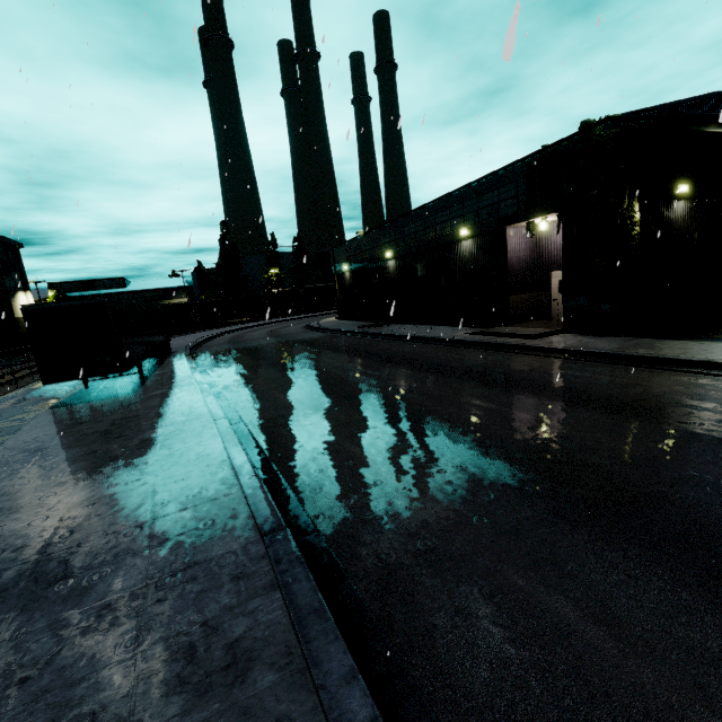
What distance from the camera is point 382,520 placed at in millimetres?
4957

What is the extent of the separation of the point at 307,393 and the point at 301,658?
938cm

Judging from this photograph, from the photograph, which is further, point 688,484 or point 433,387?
point 433,387

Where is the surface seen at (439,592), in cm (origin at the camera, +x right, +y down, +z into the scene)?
(80, 237, 370)

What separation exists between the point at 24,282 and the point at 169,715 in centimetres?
6974

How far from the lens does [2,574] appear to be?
14.3 ft

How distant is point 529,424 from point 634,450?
1839mm

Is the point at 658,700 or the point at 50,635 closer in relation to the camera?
the point at 658,700

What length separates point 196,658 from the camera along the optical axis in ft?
9.91

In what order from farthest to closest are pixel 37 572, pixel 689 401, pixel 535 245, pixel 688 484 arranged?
pixel 535 245
pixel 689 401
pixel 688 484
pixel 37 572

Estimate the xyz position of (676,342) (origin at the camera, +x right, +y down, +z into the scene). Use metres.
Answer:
(10.45, -0.62, 11.96)

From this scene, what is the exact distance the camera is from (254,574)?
3881 mm

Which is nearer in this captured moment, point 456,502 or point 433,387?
point 456,502

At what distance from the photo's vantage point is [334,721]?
96.0 inches

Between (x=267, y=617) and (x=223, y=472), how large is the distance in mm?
3468

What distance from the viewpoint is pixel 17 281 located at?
5175 cm

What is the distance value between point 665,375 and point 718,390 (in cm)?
154

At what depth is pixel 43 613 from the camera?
370 centimetres

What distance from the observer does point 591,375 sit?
1039cm

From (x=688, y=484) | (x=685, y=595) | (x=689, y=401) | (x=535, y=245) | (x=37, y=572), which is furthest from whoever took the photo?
(x=535, y=245)

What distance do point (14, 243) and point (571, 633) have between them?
2832 inches

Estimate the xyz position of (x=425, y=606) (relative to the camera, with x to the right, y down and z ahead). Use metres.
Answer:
(0.64, 2.42, 3.56)

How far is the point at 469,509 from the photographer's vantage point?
196 inches
